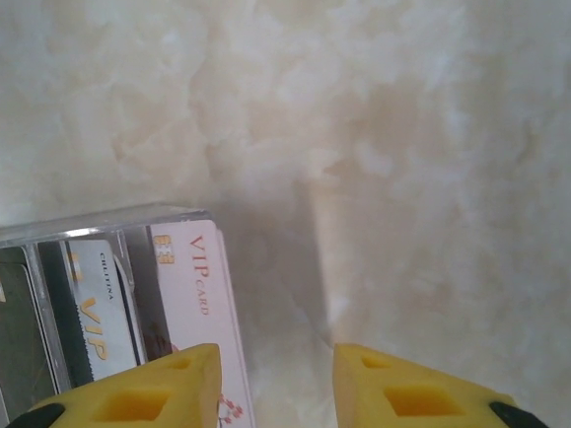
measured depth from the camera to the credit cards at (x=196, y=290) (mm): 145
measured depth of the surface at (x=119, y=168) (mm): 189
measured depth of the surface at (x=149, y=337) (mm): 161
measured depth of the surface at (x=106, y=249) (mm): 137
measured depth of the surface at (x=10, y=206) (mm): 178
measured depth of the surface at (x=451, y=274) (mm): 241
